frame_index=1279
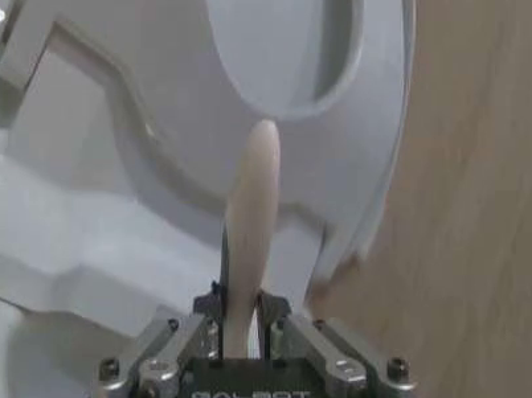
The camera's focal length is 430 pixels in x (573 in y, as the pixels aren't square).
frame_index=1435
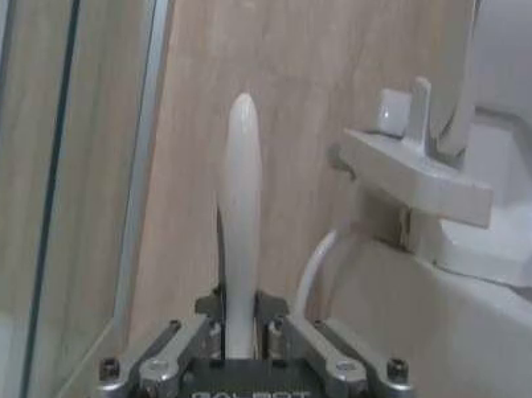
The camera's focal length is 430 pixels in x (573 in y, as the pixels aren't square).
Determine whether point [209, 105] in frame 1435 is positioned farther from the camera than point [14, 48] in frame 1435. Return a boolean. true
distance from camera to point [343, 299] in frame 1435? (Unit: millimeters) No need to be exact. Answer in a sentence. The z-distance from the camera to point [343, 299] in frame 1435 is 637 millimeters.
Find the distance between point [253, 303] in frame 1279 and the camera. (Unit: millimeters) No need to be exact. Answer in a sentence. The distance between the lens and point [253, 303] in frame 1279 is 190 millimeters.
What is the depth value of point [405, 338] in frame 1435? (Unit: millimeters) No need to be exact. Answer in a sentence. The range from the camera to point [405, 338] in frame 1435 is 488 millimeters.
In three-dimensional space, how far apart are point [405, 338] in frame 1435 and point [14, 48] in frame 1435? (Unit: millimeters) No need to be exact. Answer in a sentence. The distance of point [405, 338] in frame 1435 from point [14, 48] in frame 1435 is about 455 millimeters.
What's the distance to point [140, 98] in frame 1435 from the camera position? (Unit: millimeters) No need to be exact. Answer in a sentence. Point [140, 98] in frame 1435 is at a depth of 783 millimeters.
